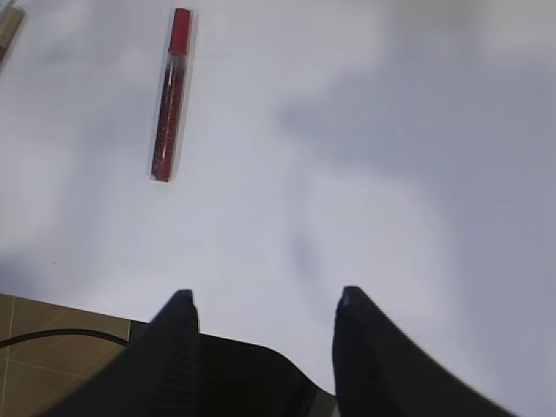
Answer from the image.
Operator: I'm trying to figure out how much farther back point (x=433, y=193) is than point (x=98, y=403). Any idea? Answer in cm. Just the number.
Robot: 26.7
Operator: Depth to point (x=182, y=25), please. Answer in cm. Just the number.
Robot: 36.8
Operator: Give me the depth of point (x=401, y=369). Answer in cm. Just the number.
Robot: 8.3
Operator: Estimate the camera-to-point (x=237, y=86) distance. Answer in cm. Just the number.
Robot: 37.0
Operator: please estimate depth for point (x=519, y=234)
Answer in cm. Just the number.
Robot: 32.7
